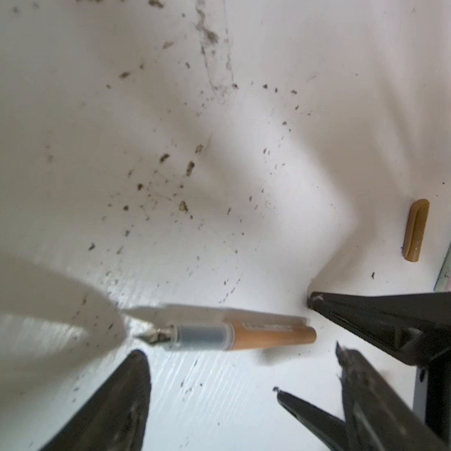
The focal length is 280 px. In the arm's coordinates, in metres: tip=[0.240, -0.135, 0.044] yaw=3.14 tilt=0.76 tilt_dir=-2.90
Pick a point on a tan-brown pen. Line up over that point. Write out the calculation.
Tan-brown pen: pixel (237, 334)
Going straight down, the gripper lands at: (189, 317)
Error right in the picture ≈ 0.020 m
Error up in the picture ≈ -0.015 m
Picture right, in the arm's axes = (cos(yaw), sin(yaw)) = (cos(3.14), sin(3.14)) = (-1.000, 0.002)
Picture up, in the arm's axes = (-sin(yaw), cos(yaw)) = (-0.002, -1.000)
Move = error right · picture right + error up · picture up = 0.020 · (-1.000, 0.002) + (-0.015) · (-0.002, -1.000) = (-0.020, 0.015) m
Target = tip + move = (0.240, -0.135) + (-0.020, 0.015) = (0.220, -0.120) m
Distance to move = √((-0.020)² + 0.015²) = 0.025 m
Lined up already (within 0.02 m)? 0.025 ≥ 0.02, so no
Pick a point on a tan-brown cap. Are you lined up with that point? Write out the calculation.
Tan-brown cap: pixel (416, 230)
Going straight down, the gripper lands at: (189, 317)
Error right in the picture ≈ 0.236 m
Error up in the picture ≈ -0.023 m (measured in the arm's xy plane; from this camera angle, the point appears above the landing spot)
Picture right, in the arm's axes = (cos(yaw), sin(yaw)) = (cos(3.14), sin(3.14)) = (-1.000, 0.002)
Picture up, in the arm's axes = (-sin(yaw), cos(yaw)) = (-0.002, -1.000)
Move = error right · picture right + error up · picture up = 0.236 · (-1.000, 0.002) + (-0.023) · (-0.002, -1.000) = (-0.236, 0.023) m
Target = tip + move = (0.240, -0.135) + (-0.236, 0.023) = (0.004, -0.112) m
Distance to move = √((-0.236)² + 0.023²) = 0.237 m
Lined up (within 0.02 m)? 0.237 ≥ 0.02, so no
